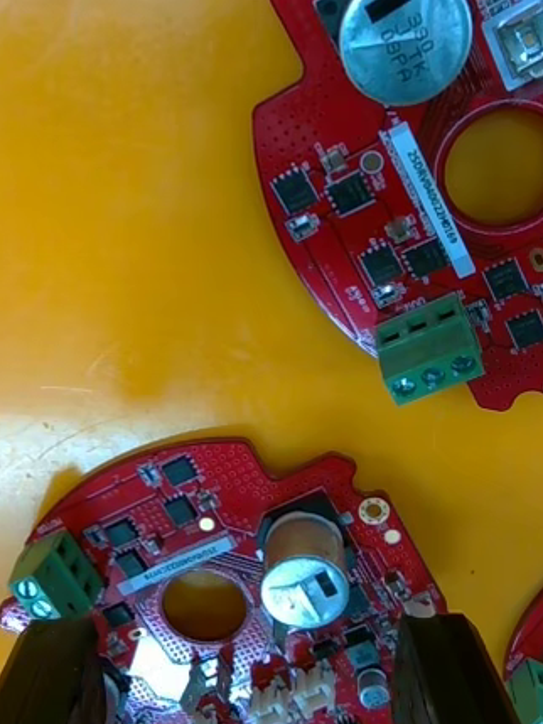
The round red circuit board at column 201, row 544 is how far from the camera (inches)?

5.4 in

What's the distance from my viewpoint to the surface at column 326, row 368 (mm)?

124 mm

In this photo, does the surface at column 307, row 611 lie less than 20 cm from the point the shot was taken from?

Yes

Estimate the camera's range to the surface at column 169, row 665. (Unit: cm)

15.0 cm

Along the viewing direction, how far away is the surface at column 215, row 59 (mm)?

98 mm

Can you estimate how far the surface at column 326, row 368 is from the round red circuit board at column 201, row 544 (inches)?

1.8 in

